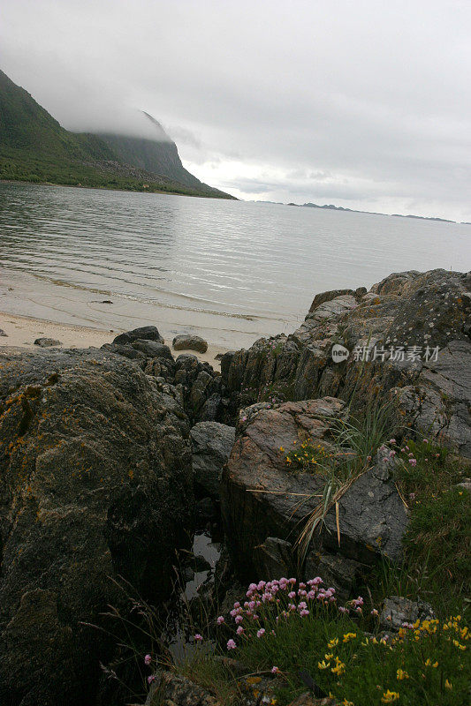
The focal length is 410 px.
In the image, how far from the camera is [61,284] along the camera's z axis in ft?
82.2

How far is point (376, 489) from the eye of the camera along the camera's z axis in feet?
14.6

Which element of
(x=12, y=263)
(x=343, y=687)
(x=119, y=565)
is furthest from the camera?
(x=12, y=263)

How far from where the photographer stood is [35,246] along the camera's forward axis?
118 ft

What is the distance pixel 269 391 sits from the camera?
986 cm

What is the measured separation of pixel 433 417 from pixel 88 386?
4.29m

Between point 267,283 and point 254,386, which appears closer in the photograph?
point 254,386

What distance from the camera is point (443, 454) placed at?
4730mm

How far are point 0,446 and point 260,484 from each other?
281 centimetres

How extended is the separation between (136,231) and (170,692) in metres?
58.7

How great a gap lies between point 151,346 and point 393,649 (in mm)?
10632

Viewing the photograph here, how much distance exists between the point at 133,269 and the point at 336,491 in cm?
2909

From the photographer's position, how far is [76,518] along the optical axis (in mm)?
4129

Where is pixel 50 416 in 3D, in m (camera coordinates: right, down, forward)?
(-1.97, 0.68, 4.42)

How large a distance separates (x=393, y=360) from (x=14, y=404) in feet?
17.6

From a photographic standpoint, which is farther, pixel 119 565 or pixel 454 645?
pixel 119 565

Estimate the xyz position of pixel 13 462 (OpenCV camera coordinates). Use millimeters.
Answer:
(-2241, 1112, 4188)

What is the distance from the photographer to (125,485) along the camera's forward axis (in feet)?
15.4

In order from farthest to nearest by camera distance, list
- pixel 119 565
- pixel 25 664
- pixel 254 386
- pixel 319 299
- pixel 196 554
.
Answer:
pixel 319 299 → pixel 254 386 → pixel 196 554 → pixel 119 565 → pixel 25 664

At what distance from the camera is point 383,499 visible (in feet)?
14.2

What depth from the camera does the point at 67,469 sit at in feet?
14.0

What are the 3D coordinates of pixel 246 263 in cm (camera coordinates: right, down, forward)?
(102, -866, 4000)

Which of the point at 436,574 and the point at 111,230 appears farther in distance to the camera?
the point at 111,230
